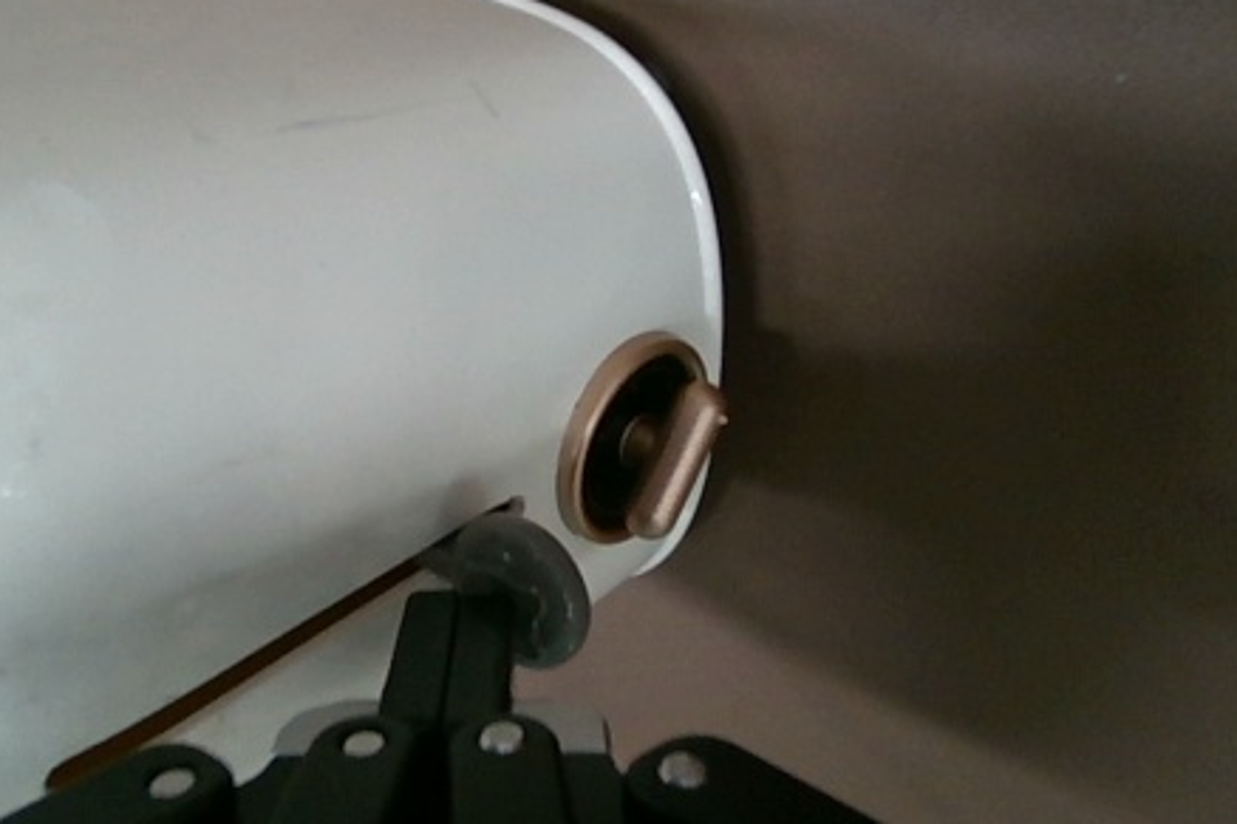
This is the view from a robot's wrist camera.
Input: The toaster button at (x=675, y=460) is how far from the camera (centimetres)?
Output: 19.4 centimetres
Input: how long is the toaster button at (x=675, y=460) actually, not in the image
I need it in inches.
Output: 1.5 inches
